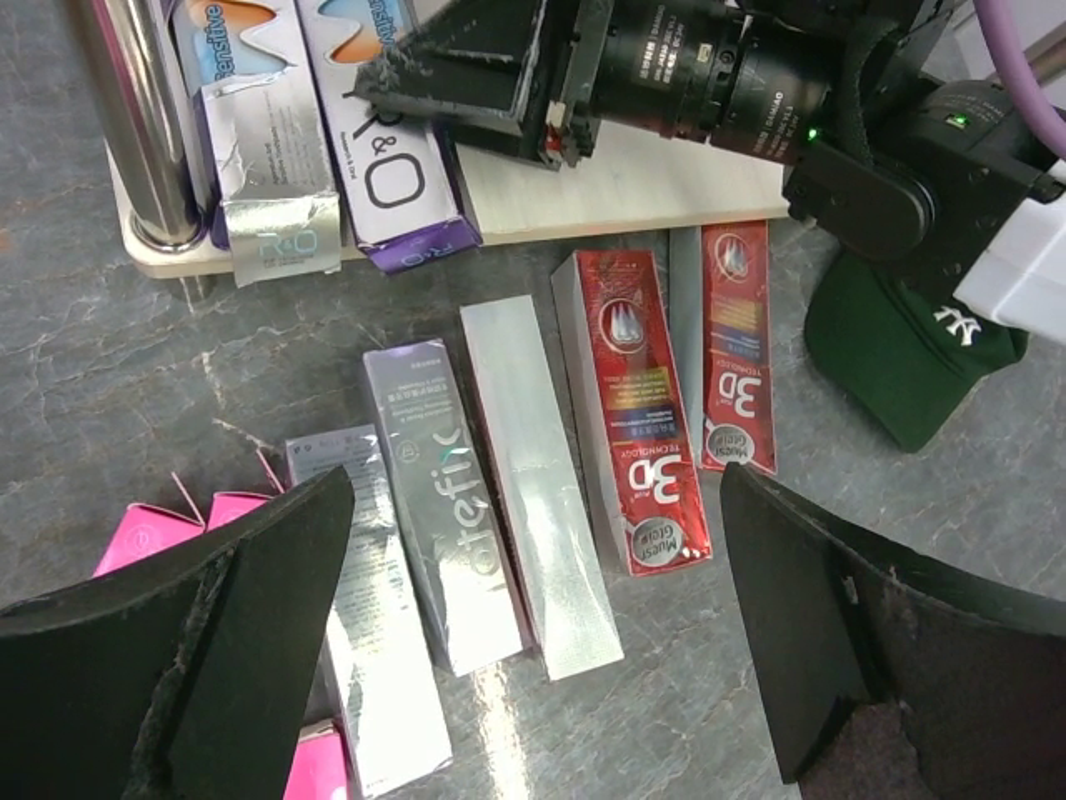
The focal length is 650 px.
Tell me the width of the red toothpaste box @ column 645, row 500 in the real world. A rough figure will do.
=> about 0.06 meters
How far does the green cap lie from the point of view of this shot? A rough figure will do.
=> about 0.48 meters
Is the silver toothpaste box @ column 450, row 525 nearer the camera than the cream board, or is it the reverse?
=> the silver toothpaste box
So how long's the red toothpaste box @ column 645, row 500? A rough figure will do.
=> about 0.19 meters
Along whichever side is longest, how long is the silver toothpaste box @ column 450, row 525? A rough figure will do.
=> about 0.17 meters
Planning a pinch grasp on the silver toothpaste box @ column 450, row 525: how wide is it? A rough figure will do.
=> about 0.05 meters
